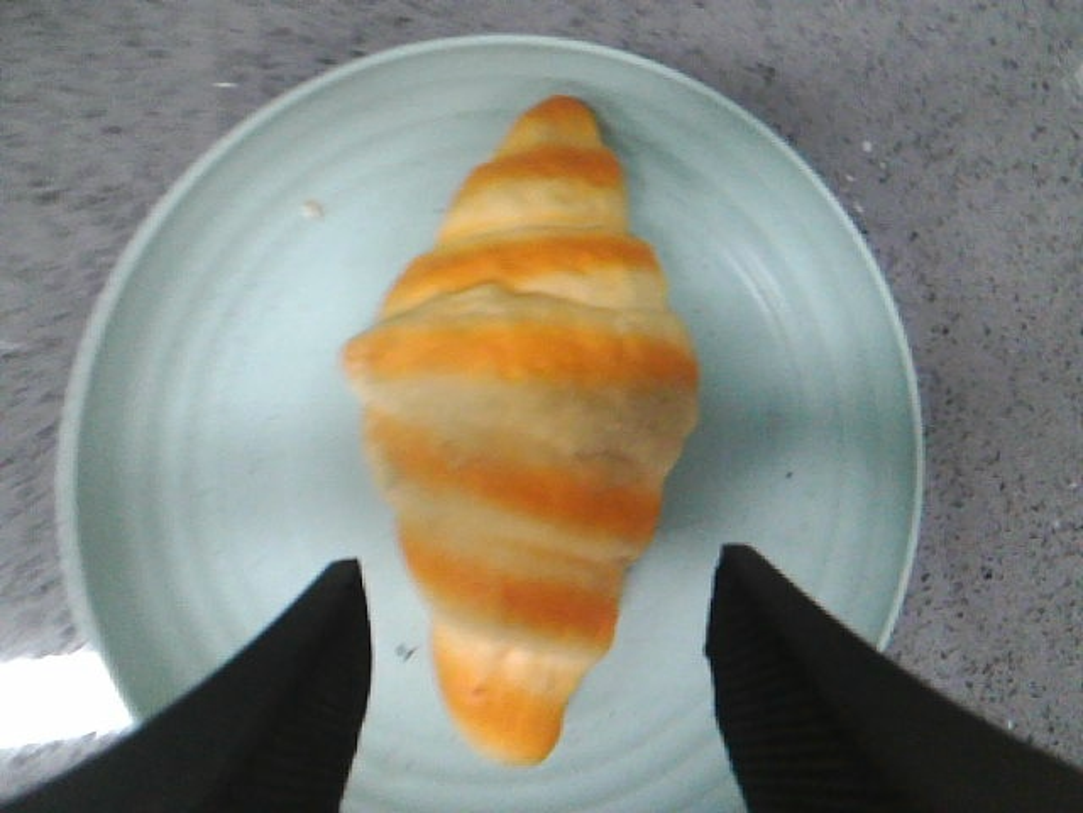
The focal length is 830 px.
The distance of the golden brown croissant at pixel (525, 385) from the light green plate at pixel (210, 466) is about 0.09 meters.
